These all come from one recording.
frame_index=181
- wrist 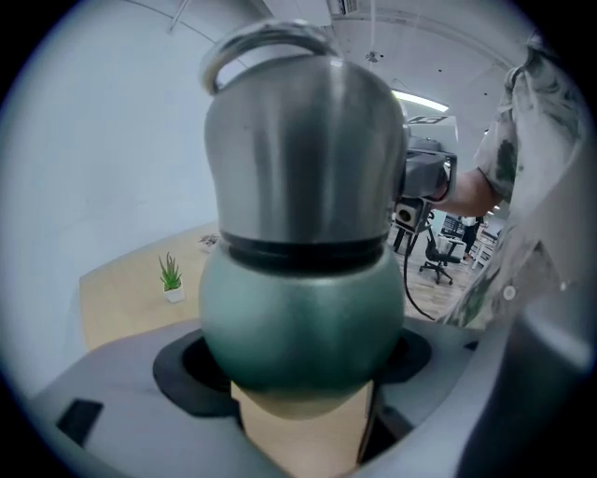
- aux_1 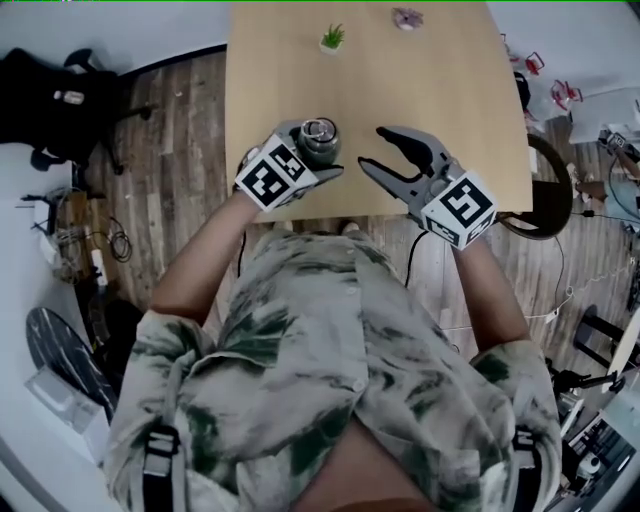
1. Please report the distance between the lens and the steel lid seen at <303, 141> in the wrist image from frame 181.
6.3cm
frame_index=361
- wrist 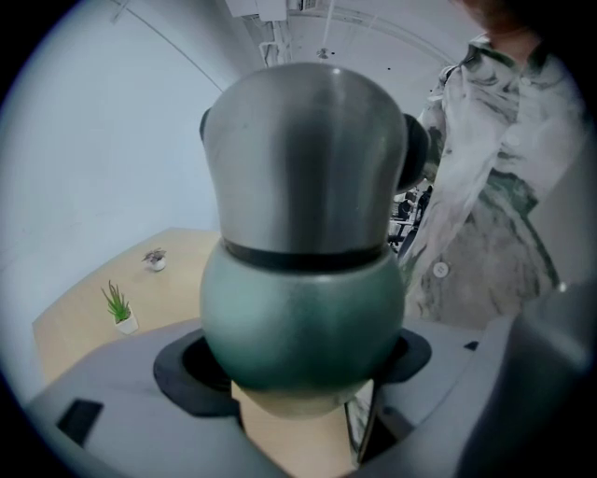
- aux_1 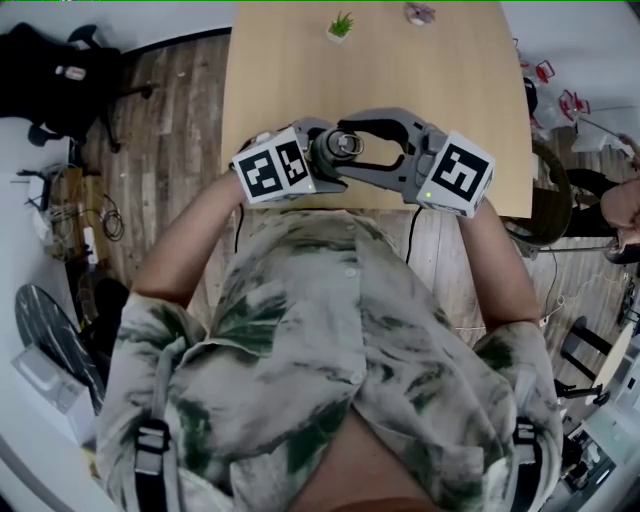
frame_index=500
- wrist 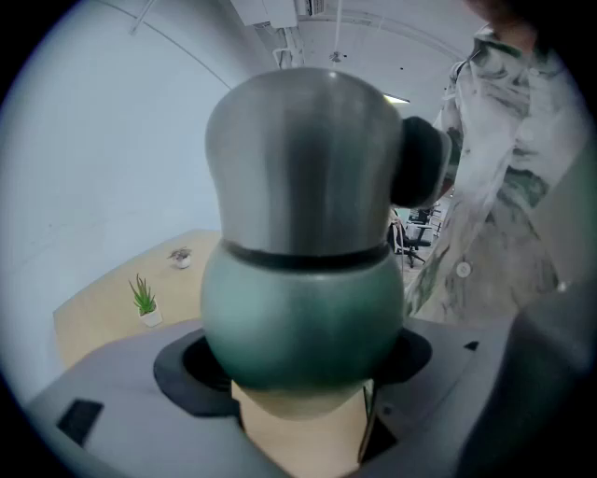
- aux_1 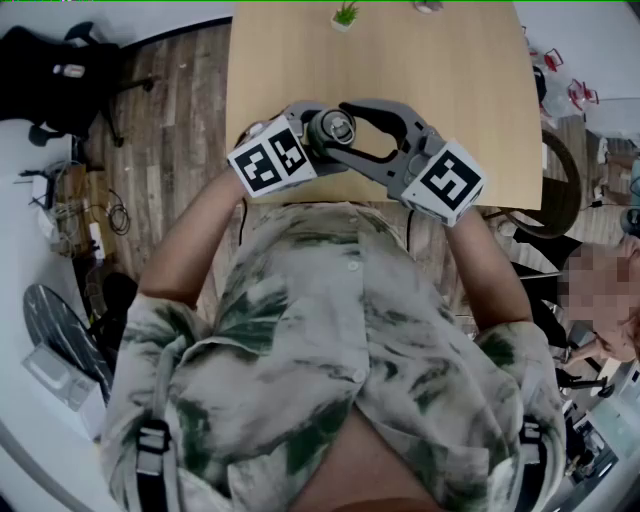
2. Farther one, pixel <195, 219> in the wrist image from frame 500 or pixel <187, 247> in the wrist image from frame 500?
Pixel <195, 219> in the wrist image from frame 500
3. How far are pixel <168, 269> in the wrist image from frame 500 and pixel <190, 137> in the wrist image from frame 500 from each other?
103.0cm
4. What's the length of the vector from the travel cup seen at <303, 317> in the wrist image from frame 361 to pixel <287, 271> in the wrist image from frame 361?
3.0cm
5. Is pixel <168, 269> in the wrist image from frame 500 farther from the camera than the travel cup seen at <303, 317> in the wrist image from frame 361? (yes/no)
Yes
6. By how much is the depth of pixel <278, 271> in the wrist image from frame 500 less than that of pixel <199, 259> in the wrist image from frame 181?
44.8cm
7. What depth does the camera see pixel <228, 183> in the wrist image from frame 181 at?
6.8cm
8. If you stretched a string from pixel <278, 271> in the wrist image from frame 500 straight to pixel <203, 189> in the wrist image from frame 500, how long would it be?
137.9cm
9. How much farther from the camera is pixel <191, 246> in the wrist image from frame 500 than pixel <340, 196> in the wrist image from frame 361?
61.1cm
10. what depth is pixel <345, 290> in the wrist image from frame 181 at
6.5cm
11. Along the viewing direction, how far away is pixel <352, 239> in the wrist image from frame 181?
7.0cm
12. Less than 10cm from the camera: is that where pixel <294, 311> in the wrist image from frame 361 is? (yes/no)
Yes
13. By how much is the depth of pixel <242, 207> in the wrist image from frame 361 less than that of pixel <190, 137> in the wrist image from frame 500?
72.0cm
